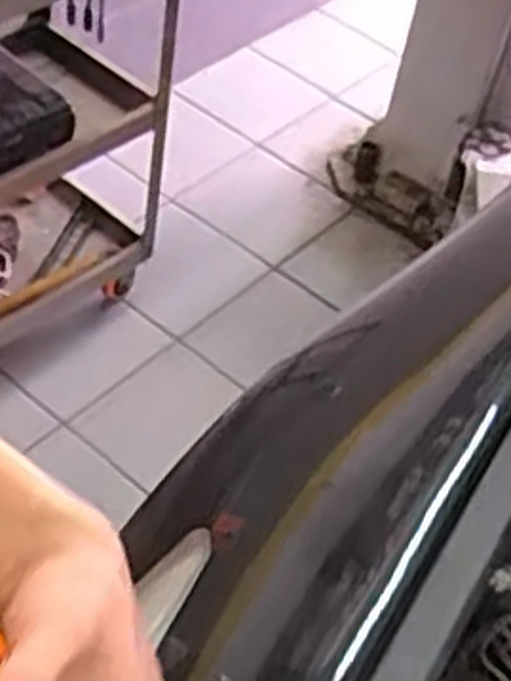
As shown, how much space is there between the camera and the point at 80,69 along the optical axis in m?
1.981

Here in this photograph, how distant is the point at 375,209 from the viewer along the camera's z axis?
2.490 meters

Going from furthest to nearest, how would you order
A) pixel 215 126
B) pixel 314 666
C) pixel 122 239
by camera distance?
pixel 215 126 → pixel 122 239 → pixel 314 666

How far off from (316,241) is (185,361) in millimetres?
482

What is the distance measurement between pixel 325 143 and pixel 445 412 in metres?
1.867

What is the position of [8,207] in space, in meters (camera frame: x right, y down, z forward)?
(-0.516, -0.278, 2.219)

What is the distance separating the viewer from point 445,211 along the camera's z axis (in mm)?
2407

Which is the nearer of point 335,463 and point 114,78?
point 335,463

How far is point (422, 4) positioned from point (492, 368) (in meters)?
1.626

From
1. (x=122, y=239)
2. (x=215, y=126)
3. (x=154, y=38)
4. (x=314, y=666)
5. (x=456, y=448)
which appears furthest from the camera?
(x=215, y=126)

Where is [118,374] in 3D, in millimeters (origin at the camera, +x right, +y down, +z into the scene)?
(-282, 70, 2200)

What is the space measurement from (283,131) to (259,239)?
379 millimetres

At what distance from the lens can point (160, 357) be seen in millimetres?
2173

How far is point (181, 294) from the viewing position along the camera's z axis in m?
2.240

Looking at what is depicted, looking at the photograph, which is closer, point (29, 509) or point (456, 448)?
point (29, 509)

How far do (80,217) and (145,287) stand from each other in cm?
19.7

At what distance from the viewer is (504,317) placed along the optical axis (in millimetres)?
964

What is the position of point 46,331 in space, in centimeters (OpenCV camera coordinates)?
(-43.4, -2.0, 221.3)

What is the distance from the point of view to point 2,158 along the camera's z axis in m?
1.660

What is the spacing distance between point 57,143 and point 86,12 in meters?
0.360

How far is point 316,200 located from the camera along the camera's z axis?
2.556 m

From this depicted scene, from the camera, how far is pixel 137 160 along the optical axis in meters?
2.414

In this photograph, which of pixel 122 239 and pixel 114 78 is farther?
pixel 122 239
